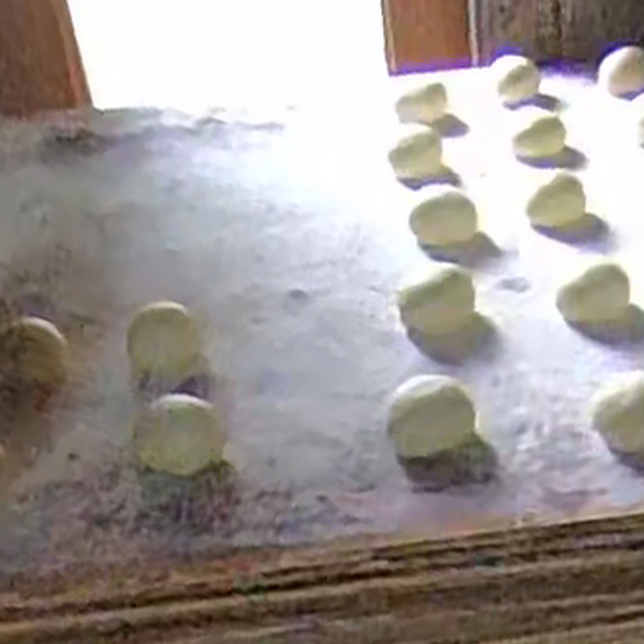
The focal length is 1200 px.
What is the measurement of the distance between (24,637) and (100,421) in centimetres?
9.4

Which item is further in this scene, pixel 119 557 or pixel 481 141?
pixel 481 141

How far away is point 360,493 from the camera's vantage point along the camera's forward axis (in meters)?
0.441

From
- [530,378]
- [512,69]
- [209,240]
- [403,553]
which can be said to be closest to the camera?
[403,553]

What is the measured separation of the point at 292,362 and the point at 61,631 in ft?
0.489

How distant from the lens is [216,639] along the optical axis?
0.440m

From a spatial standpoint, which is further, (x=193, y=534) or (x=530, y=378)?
(x=530, y=378)

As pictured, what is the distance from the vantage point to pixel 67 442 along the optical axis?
484 mm

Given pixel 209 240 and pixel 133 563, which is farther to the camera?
pixel 209 240

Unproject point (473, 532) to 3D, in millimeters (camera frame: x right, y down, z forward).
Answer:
(53, 74, 415)

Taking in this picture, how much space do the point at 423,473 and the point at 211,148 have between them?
1.142ft

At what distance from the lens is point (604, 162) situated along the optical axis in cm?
64.6

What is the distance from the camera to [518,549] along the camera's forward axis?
1.369 feet

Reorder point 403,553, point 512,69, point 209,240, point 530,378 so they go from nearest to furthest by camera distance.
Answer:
point 403,553 < point 530,378 < point 209,240 < point 512,69

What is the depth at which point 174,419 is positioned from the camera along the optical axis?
485 mm

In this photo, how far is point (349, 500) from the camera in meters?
0.439

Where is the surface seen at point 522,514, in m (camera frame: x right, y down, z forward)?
(0.071, 0.068, 0.417)

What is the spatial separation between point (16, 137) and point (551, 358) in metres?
0.424

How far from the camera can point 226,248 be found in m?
0.623

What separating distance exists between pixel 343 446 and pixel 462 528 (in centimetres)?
6.8

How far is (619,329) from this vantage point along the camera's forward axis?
51.1cm

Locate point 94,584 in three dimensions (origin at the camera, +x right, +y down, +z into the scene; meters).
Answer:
(-0.080, 0.093, 0.429)

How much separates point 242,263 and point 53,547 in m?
0.207
